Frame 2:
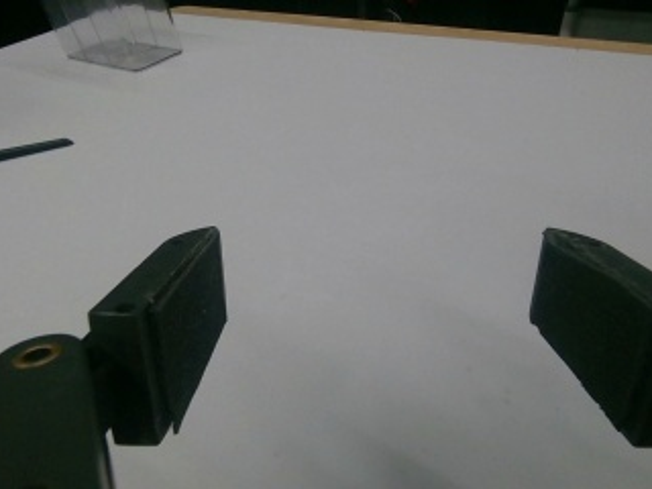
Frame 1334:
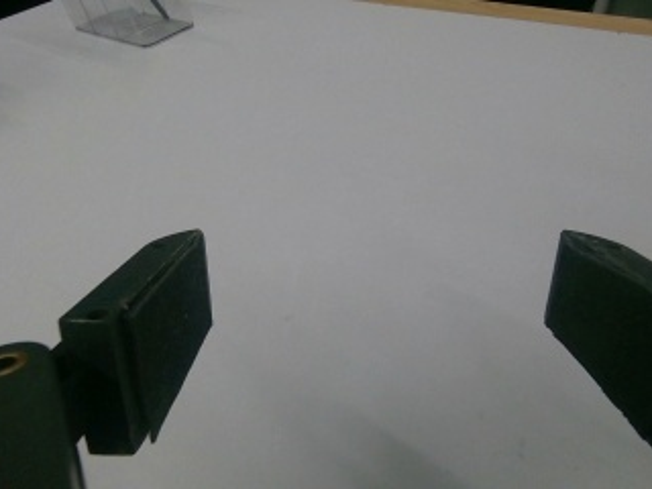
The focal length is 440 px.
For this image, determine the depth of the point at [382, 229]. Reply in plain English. The camera is separated from the point at [382, 229] by 204 millimeters.
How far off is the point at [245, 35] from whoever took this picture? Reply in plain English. The point at [245, 35] lies at roughly 398 millimeters from the camera.
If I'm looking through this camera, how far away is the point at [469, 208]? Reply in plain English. From the lens, the point at [469, 208] is about 206 millimeters away.
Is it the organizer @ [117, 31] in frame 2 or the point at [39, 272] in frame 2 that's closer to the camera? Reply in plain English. Looking at the organizer @ [117, 31] in frame 2 and the point at [39, 272] in frame 2, the camera sits closer to the point at [39, 272] in frame 2.
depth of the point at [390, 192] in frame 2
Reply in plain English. The camera sees the point at [390, 192] in frame 2 at a depth of 234 millimeters.
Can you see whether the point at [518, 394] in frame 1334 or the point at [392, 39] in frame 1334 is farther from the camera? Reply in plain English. Of the point at [518, 394] in frame 1334 and the point at [392, 39] in frame 1334, the one with the larger depth is the point at [392, 39] in frame 1334.
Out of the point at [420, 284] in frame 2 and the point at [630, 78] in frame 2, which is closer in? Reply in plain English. Between the point at [420, 284] in frame 2 and the point at [630, 78] in frame 2, the lens is nearest to the point at [420, 284] in frame 2.
